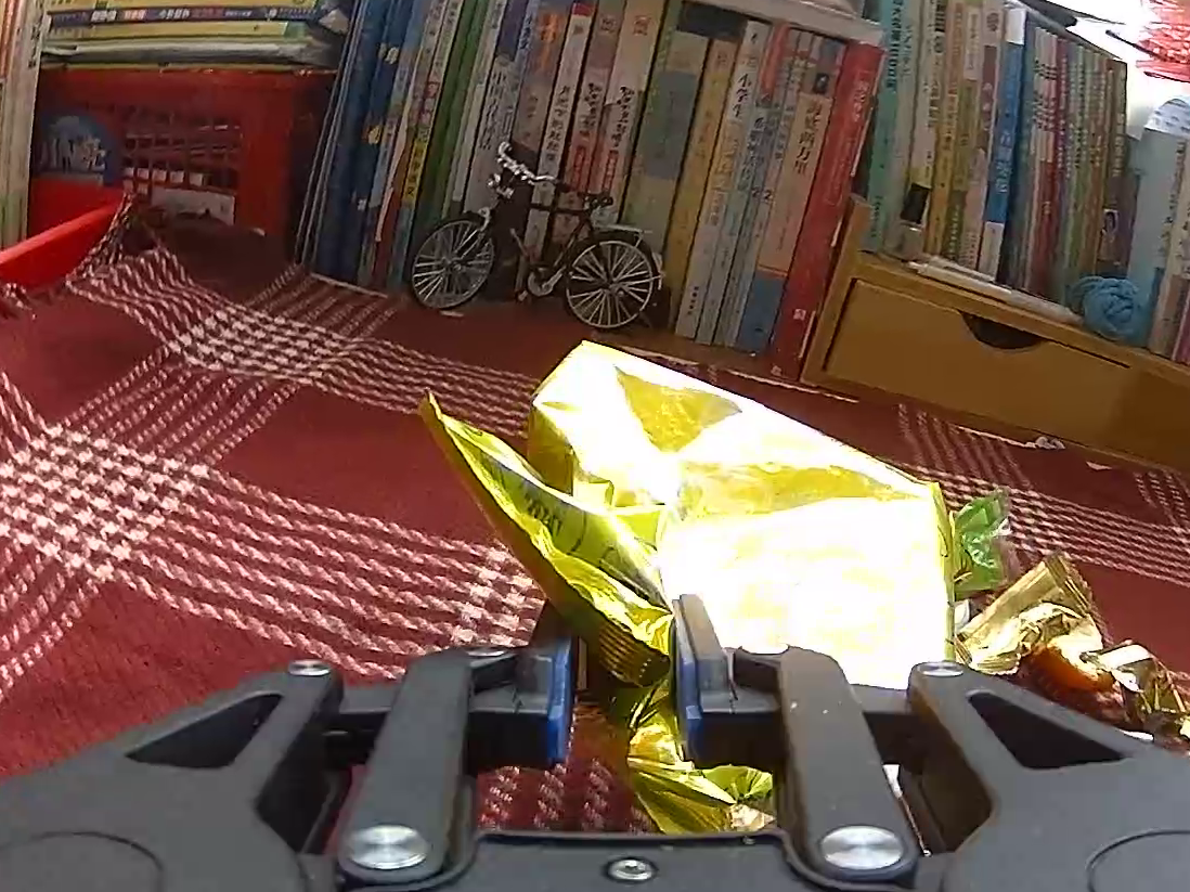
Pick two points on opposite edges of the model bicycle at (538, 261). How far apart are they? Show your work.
Real size ≈ 14.9 cm
Endpoints: (451, 219), (644, 312)
Size in pixels = sqrt((644 - 451)^2 + (312 - 219)^2) = 214 px
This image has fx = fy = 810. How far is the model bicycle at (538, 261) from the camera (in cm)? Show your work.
Distance from the camera = focal length * real size / size in pixels = 810 * 14.9 / 214 = 56.4 cm
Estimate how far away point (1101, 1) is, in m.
0.581
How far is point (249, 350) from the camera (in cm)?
39.5
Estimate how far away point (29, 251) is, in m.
0.354
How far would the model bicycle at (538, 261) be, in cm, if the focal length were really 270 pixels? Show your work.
Distance from the camera = focal length * real size / size in pixels = 270 * 14.9 / 214 = 18.8 cm
